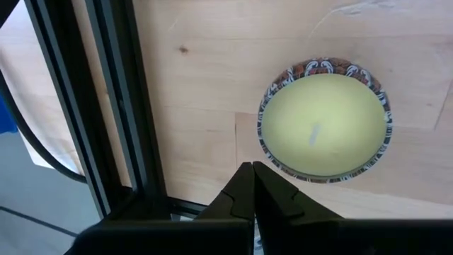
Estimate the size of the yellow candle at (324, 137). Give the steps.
Actual span ≈ 6.2 cm
Endpoints: (324, 58), (324, 183)
Span in the image = 183 - 58 = 125 px
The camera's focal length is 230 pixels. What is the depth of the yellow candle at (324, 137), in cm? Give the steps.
Depth = focal length * actual span / span in the image = 230 * 6.2 / 125 = 11.4 cm
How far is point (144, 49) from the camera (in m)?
0.172
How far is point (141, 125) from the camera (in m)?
0.183
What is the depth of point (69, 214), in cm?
191.0
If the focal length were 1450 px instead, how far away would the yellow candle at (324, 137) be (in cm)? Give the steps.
Depth = focal length * actual span / span in the image = 1450 * 6.2 / 125 = 71.9 cm
